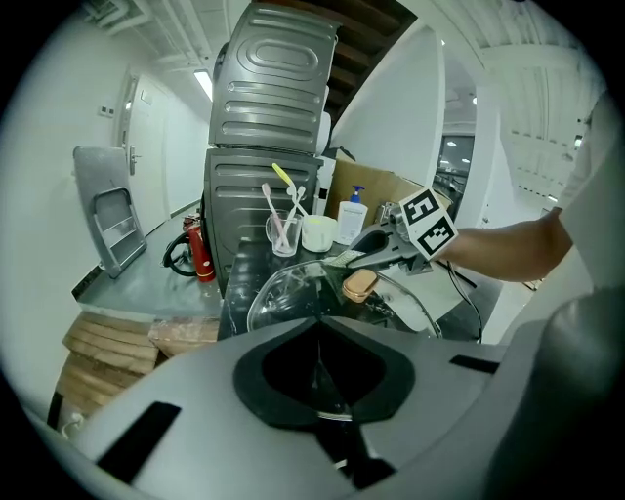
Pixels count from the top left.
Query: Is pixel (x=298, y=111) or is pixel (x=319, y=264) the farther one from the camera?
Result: Pixel (x=298, y=111)
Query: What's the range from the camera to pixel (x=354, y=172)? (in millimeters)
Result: 712 mm
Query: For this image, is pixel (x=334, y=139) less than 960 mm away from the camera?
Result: No
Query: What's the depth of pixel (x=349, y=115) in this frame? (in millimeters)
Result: 1611 mm
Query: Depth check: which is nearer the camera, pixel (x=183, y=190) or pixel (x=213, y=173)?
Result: Pixel (x=213, y=173)
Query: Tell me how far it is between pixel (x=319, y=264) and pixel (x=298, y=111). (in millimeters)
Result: 656 mm
